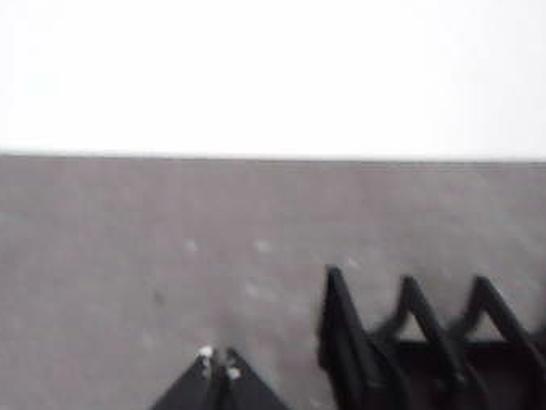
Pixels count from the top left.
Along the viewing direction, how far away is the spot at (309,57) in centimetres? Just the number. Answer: 80.1
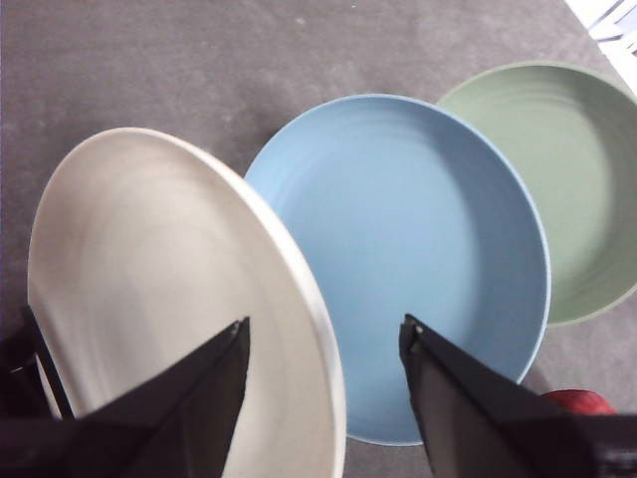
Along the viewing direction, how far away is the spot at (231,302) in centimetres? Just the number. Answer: 19.6
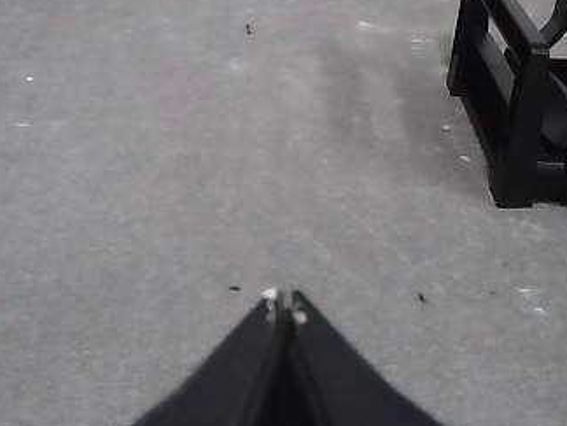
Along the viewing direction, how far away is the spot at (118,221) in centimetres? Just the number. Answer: 34.1
